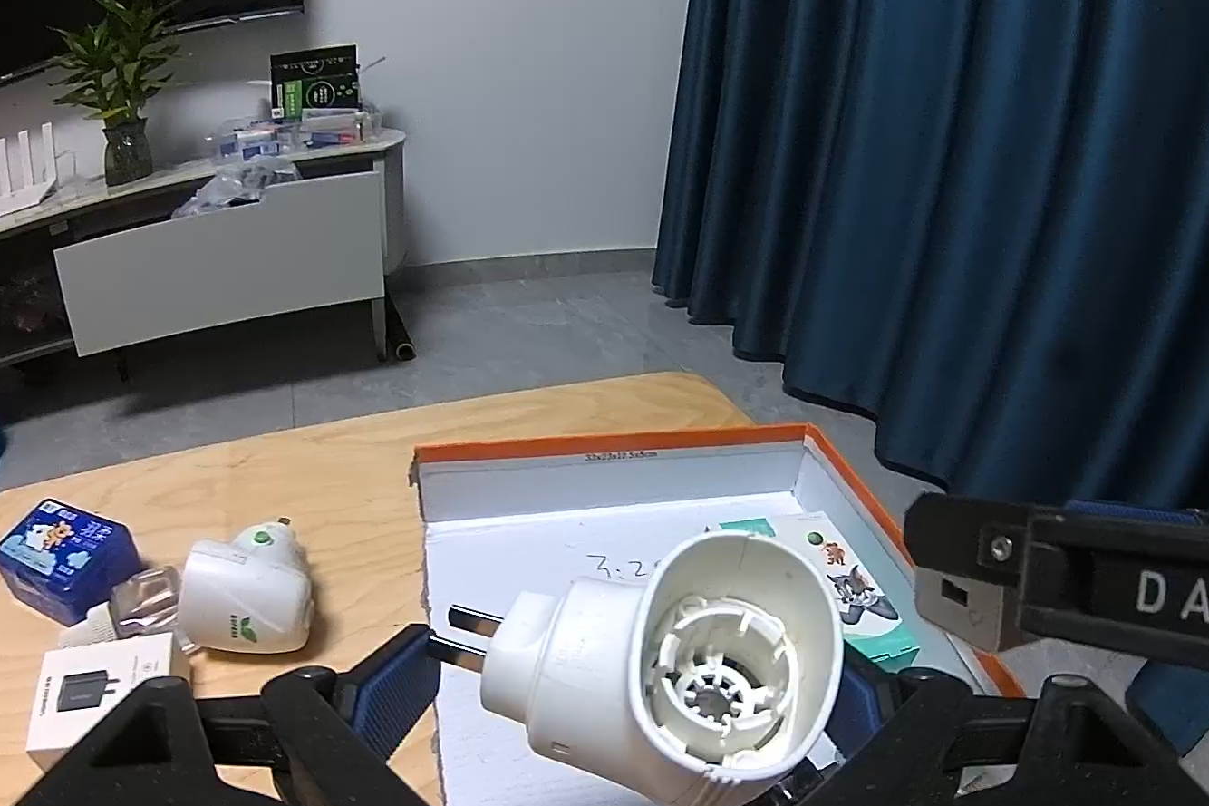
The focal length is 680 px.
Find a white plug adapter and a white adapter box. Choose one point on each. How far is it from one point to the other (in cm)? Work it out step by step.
White plug adapter: at (689, 686), depth ≈ 12.5 cm
White adapter box: at (79, 683), depth ≈ 21.3 cm
Offset in the image plane ≈ 25.0 cm
Depth offset = 21.3 - 12.5 = 8.8 cm
Straight-line distance = √(offset in the image plane² + depth offset²) = √(25.0² + 8.8²) = 26.5 cm
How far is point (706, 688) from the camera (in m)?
0.124
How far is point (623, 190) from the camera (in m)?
1.650
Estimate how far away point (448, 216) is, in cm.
152.5
